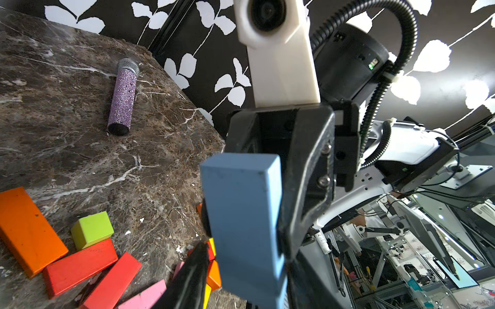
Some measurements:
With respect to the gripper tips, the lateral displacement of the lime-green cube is 0.184 m left.
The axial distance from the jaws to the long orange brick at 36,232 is 0.067 m.
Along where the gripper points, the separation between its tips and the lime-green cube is 0.085 m.
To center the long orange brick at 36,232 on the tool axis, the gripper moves 0.224 m left and 0.072 m down.
